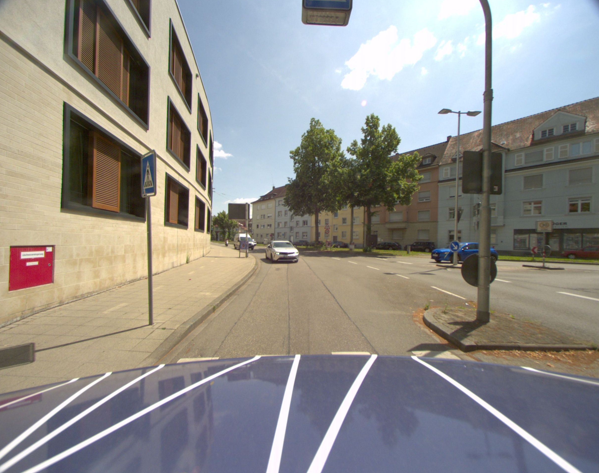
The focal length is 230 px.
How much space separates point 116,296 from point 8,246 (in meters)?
2.60

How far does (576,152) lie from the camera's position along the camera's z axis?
25769 millimetres

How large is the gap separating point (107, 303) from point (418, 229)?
1593 inches

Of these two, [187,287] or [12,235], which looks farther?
[187,287]

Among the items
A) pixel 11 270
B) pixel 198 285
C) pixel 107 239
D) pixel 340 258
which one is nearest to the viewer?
pixel 11 270

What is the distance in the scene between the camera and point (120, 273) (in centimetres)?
622

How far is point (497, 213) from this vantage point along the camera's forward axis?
29.5 meters

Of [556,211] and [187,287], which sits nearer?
[187,287]

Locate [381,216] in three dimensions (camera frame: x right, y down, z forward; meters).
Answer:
(15.19, -3.72, 42.23)

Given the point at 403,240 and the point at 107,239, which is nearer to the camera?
the point at 107,239

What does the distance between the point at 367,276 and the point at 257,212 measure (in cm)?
6704

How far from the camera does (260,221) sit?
72305 millimetres

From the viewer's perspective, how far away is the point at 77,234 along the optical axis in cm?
481

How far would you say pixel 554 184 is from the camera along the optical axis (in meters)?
26.6

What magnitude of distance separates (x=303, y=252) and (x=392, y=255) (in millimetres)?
9159

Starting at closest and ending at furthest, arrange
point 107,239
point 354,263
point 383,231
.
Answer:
1. point 107,239
2. point 354,263
3. point 383,231

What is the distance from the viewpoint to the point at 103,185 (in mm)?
5783

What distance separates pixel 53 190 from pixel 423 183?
41.8 meters

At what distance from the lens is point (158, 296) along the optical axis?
5811 millimetres

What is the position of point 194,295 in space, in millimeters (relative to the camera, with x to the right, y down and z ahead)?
(-2835, 1611, 6083)

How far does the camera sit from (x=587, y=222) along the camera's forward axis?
24734 mm

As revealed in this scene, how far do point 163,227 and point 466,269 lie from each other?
9554mm

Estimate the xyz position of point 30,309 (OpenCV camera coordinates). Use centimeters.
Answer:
(-466, 127, 387)
